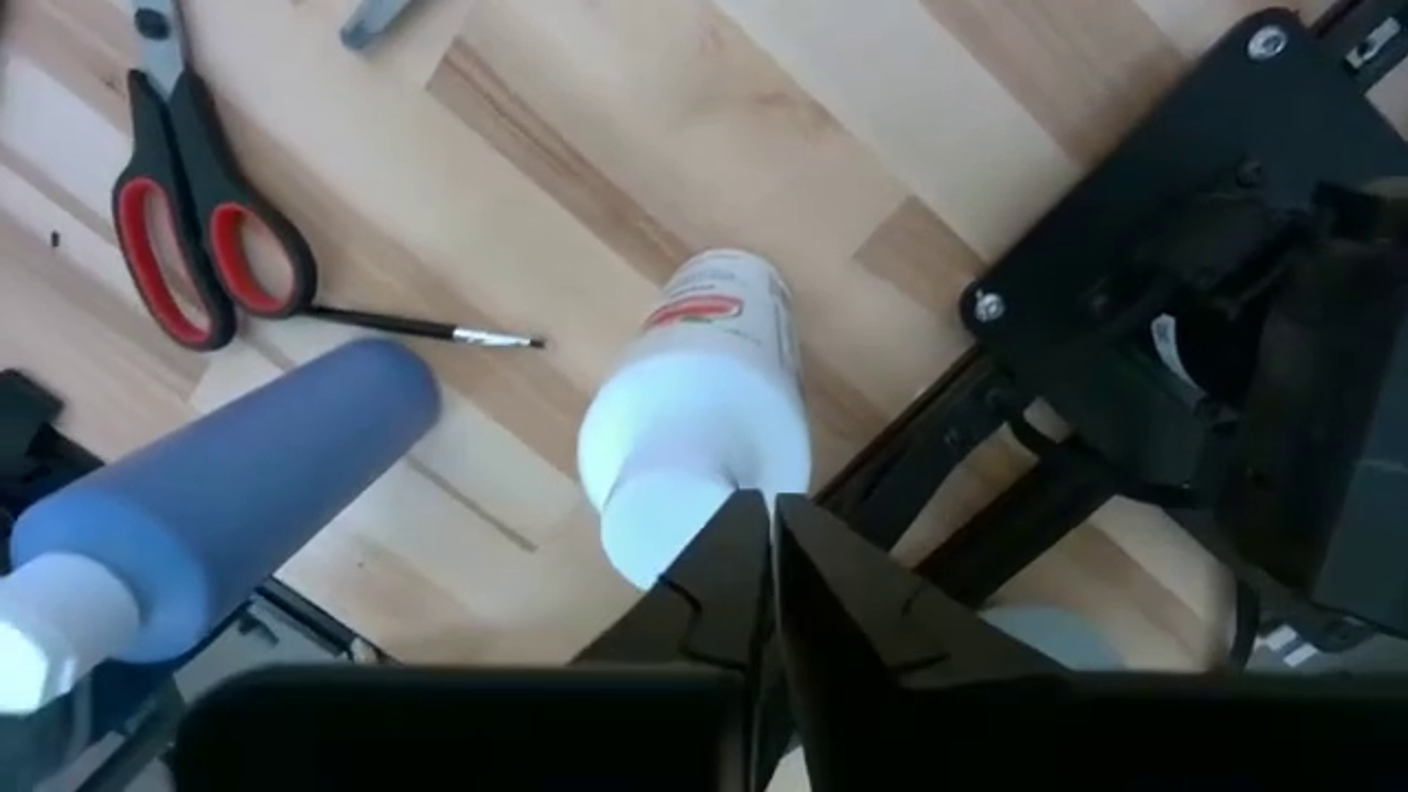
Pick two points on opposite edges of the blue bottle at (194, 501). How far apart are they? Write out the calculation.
True size ~ 5.0 cm
Endpoints: (163, 439), (245, 600)
Size in pixels = sqrt((245 - 163)**2 + (600 - 439)**2) = 181 px
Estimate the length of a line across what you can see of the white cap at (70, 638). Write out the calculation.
True size ~ 2.9 cm
Endpoints: (70, 555), (70, 687)
Size in pixels = 687 - 555 = 132 px
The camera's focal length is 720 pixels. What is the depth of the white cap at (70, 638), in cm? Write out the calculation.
Distance = focal length * true size / size in pixels = 720 * 2.9 / 132 = 15.8 cm
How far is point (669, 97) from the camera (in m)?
0.25
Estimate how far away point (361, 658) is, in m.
0.35
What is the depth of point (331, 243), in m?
0.28
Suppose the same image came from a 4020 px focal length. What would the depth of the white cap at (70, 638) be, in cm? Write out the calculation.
Distance = focal length * true size / size in pixels = 4020 * 2.9 / 132 = 88.3 cm
